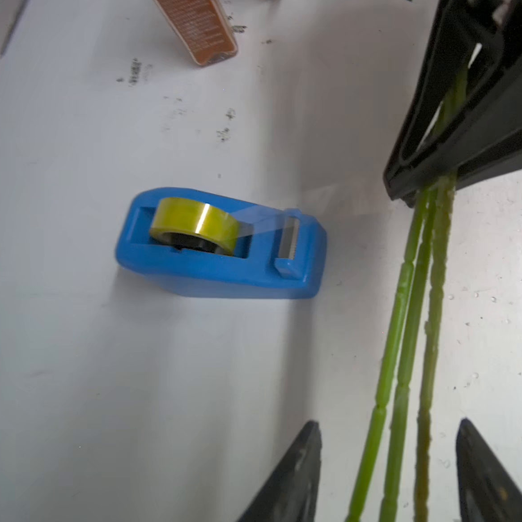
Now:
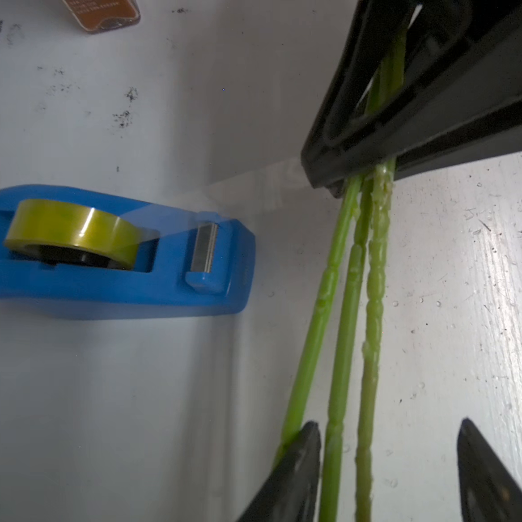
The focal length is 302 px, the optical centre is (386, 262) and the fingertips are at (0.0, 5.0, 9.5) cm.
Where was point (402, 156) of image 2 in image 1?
[462, 167]
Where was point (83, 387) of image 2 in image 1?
[194, 351]
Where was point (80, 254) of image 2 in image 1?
[198, 241]
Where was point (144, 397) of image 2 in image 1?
[239, 364]
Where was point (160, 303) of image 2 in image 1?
[253, 285]
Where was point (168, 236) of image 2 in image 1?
[260, 229]
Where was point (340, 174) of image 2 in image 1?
[412, 186]
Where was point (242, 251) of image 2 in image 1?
[316, 243]
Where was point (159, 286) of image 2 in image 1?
[252, 270]
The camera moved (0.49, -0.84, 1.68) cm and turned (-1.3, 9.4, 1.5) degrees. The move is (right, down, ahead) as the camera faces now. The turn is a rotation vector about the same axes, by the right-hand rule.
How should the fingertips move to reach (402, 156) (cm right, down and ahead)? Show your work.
Match in image 1: (462, 167)
Lens distortion: small
With the camera's turn undone = (462, 167) rotated by (1.3, -9.4, -1.5) degrees = (409, 161)
Disparity in x = 409 − 402 = 7 px, too small to triangulate
Depth by eye ≈ 9.9 cm
Right of the camera ≈ 0.5 cm
Down from the camera ≈ -3.2 cm
From the fingertips = (right, down, depth) − fingertips = (0.5, -3.2, 9.9) − (0.0, 5.0, 9.5) = (0.5, -8.2, 0.4) cm
Would closing now pinch that exact spot? no
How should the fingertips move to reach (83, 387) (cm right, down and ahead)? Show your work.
Match in image 1: (194, 351)
Lens distortion: small
With the camera's turn undone = (194, 351) rotated by (1.3, -9.4, -1.5) degrees = (120, 361)
Disparity in x = 120 − 83 = 37 px
Pixels from centre = 120 − 386 = -266 px
Depth = (focal length × move right − pixels from centre × move ahead) / disparity = (302 × 0.49 − (-266) × 1.68) / 37 = (147.98 − (-446.88)) / 37 = 594.86 / 37 = 16.1 cm
Right of the camera ≈ -16.2 cm
Down from the camera ≈ 6.3 cm
From the fingertips = (right, down, depth) − fingertips = (-16.2, 6.3, 16.1) − (0.0, 5.0, 9.5) = (-16.2, 1.3, 6.6) cm
Would closing now pinch that exact spot? no
